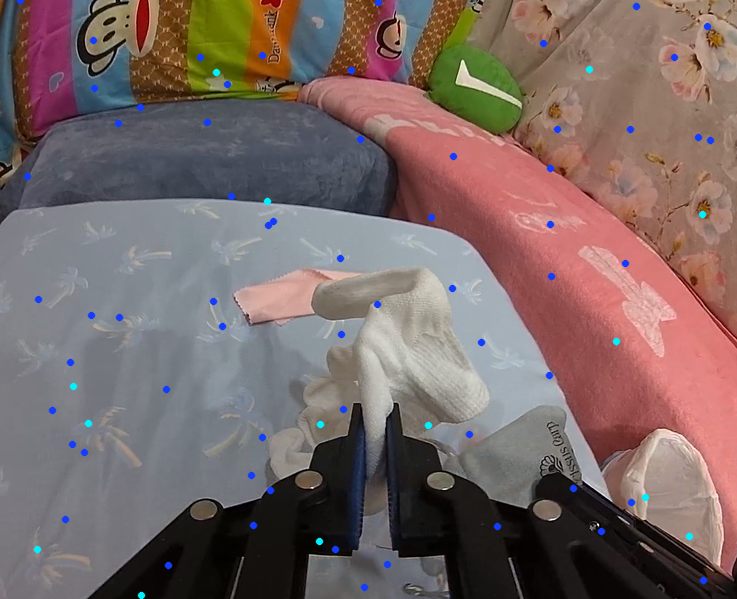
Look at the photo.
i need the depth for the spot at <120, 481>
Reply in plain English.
14.1 centimeters or so.
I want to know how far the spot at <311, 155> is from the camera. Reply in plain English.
It's 58.2 centimeters away.
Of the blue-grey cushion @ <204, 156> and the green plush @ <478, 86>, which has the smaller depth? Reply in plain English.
Pretty sure it's the blue-grey cushion.
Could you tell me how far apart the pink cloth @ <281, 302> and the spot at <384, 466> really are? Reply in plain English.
The distance is about 19.4 centimeters.
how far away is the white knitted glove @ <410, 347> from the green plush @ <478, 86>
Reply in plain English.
116.4 centimeters
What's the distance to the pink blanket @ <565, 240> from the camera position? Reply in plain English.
Close to 48.7 centimeters.
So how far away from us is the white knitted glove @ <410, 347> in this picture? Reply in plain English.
About 11.7 centimeters from the camera.
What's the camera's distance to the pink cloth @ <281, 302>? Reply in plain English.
Its depth is about 27.3 centimeters.
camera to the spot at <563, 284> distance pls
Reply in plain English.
Estimated at 42.6 centimeters.
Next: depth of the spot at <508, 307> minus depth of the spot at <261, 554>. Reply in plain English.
About 32.8 centimeters further away.
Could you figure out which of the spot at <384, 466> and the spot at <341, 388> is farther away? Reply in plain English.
The spot at <341, 388> is farther.
